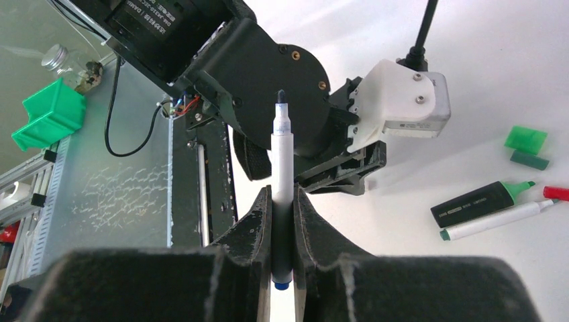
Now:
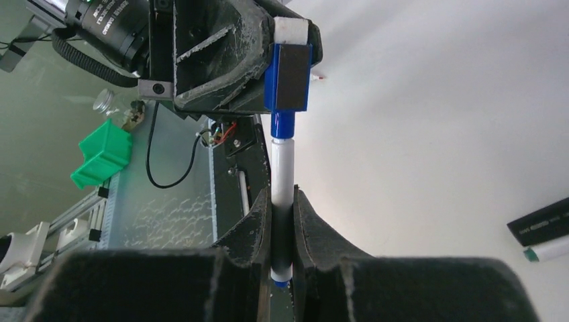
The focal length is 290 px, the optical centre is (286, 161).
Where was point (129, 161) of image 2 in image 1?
[82, 125]
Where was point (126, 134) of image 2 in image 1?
[79, 96]
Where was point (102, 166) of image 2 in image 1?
[50, 128]
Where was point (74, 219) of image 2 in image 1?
[15, 182]
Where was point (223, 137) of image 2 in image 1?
[184, 110]
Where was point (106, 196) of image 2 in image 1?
[53, 160]
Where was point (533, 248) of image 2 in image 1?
[447, 229]
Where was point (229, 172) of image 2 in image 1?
[188, 144]
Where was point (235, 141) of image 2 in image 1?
[197, 115]
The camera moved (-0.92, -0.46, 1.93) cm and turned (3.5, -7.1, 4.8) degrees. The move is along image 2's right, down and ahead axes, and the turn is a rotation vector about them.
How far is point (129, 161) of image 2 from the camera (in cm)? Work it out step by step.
Match in image 1: (82, 125)
Lens distortion: small
With the camera's turn undone = (82, 125) rotated by (-3.5, 7.1, -4.8) degrees = (131, 159)
Shift in x = 131 - 129 = 2 px, too small to triangulate
Depth ≈ 78.3 cm
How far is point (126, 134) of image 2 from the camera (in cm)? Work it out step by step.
Match in image 1: (79, 96)
Lens distortion: small
With the camera's turn undone = (79, 96) rotated by (-3.5, 7.1, -4.8) degrees = (127, 133)
Shift in x = 127 - 126 = 1 px, too small to triangulate
Depth ≈ 81.5 cm
